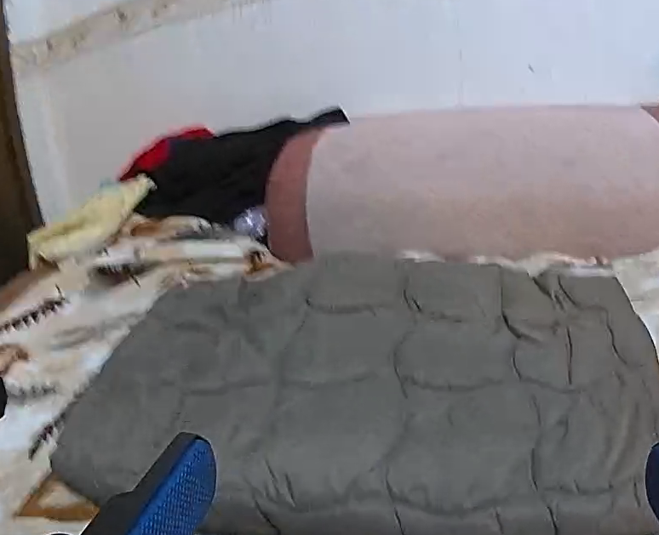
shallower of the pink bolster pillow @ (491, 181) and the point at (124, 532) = The point at (124, 532)
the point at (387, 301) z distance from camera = 47.7 cm
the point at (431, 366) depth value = 39.4 cm
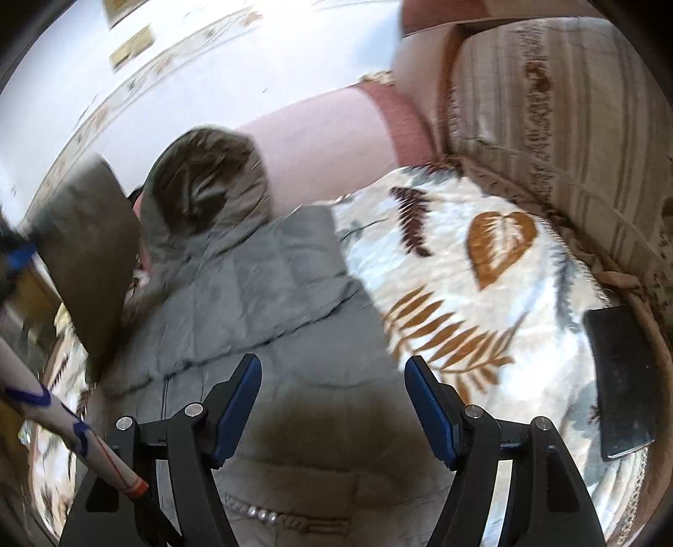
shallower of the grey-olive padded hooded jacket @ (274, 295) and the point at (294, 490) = The point at (294, 490)
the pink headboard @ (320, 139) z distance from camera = 46.7 cm
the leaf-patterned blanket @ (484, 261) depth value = 27.7 cm
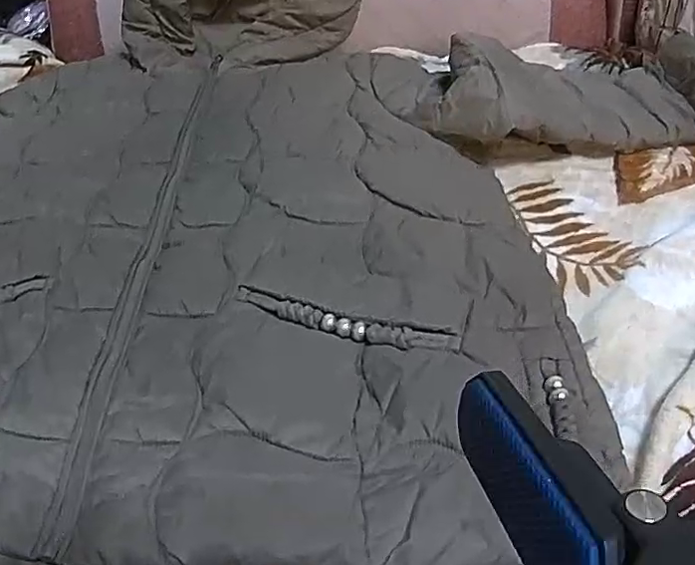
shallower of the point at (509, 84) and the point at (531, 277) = The point at (531, 277)
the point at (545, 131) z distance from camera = 51.6 cm
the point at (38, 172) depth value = 47.6 cm
